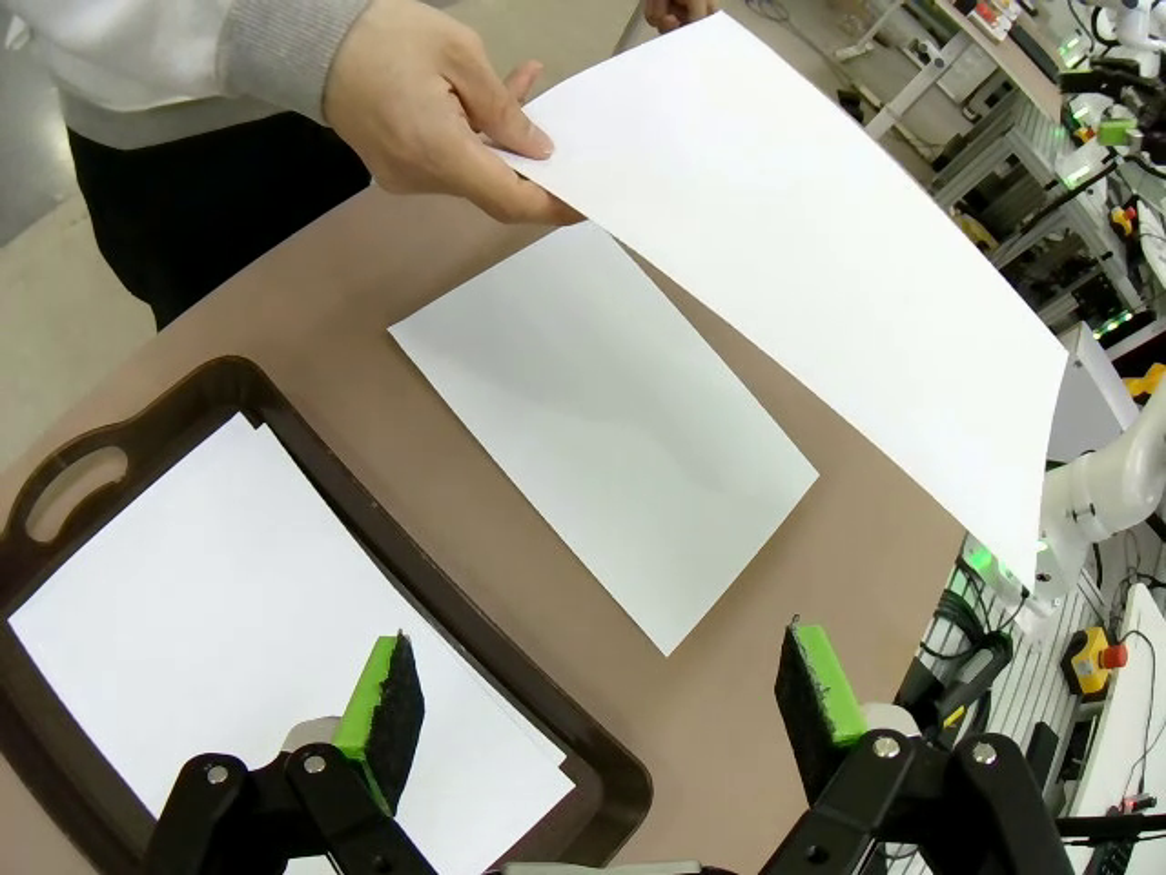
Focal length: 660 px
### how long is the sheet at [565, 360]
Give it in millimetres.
Somewhere around 294 millimetres.

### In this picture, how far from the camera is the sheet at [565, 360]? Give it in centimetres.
Around 48.1 centimetres.

